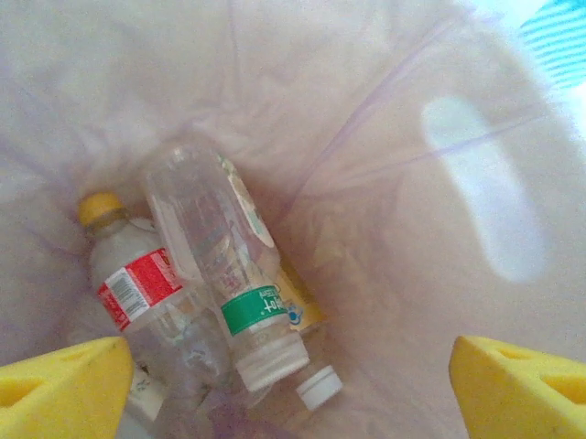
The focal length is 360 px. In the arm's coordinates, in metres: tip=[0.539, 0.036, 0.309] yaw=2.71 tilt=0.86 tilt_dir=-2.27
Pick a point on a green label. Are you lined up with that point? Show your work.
Green label: pixel (253, 310)
Spot straight below the gripper: (218, 358)
Gap right in the image ≈ 0.013 m
Gap up in the image ≈ 0.026 m
Image right, in the arm's axes = (cos(yaw), sin(yaw)) = (cos(2.71), sin(2.71)) = (-0.908, 0.418)
Image up, in the arm's axes = (-sin(yaw), cos(yaw)) = (-0.418, -0.908)
Move = gap right × image right + gap up × image up = 0.013 × (-0.908, 0.418) + 0.026 × (-0.418, -0.908) = (-0.023, -0.018) m
New position = tip + move = (0.539, 0.036) + (-0.023, -0.018) = (0.516, 0.018) m
Length of the move = √((-0.023)² + (-0.018)²) = 0.029 m
Lined up (within 0.02 m)? 0.029 ≥ 0.02, so no
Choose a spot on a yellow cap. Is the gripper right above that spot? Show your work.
Yellow cap: pixel (100, 208)
Spot straight below the gripper: (218, 358)
Gap right in the image ≈ -0.086 m
Gap up in the image ≈ 0.095 m
Image right, in the arm's axes = (cos(yaw), sin(yaw)) = (cos(2.71), sin(2.71)) = (-0.908, 0.418)
Image up, in the arm's axes = (-sin(yaw), cos(yaw)) = (-0.418, -0.908)
Move = gap right × image right + gap up × image up = -0.086 × (-0.908, 0.418) + 0.095 × (-0.418, -0.908) = (0.038, -0.122) m
New position = tip + move = (0.539, 0.036) + (0.038, -0.122) = (0.577, -0.086) m
Length of the move = √(0.038² + (-0.122)²) = 0.128 m
Lined up (within 0.02 m)? 0.128 ≥ 0.02, so no
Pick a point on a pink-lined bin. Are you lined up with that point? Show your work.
Pink-lined bin: pixel (439, 275)
Spot straight below the gripper: (218, 358)
Gap right in the image ≈ 0.103 m
Gap up in the image ≈ 0.040 m
Image right, in the arm's axes = (cos(yaw), sin(yaw)) = (cos(2.71), sin(2.71)) = (-0.908, 0.418)
Image up, in the arm's axes = (-sin(yaw), cos(yaw)) = (-0.418, -0.908)
Move = gap right × image right + gap up × image up = 0.103 × (-0.908, 0.418) + 0.040 × (-0.418, -0.908) = (-0.110, 0.007) m
New position = tip + move = (0.539, 0.036) + (-0.110, 0.007) = (0.429, 0.043) m
Length of the move = √((-0.110)² + 0.007²) = 0.110 m
Lined up (within 0.02 m)? 0.110 ≥ 0.02, so no
